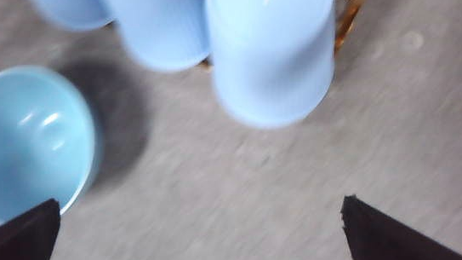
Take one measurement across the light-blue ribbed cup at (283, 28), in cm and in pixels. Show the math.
Real size: about 5.8 cm
Edge pixels: (209, 30), (334, 28)
Size in the image = sqrt((334 - 209)^2 + (30 - 28)^2) = 125 px
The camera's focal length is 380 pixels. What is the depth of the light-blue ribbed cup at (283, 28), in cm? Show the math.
Depth = focal length * real size / size in the image = 380 * 5.8 / 125 = 17.6 cm
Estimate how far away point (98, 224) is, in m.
0.33
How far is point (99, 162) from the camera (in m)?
0.33
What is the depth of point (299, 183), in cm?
29.7
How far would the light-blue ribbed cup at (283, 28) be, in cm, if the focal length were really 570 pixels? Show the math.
Depth = focal length * real size / size in the image = 570 * 5.8 / 125 = 26.4 cm
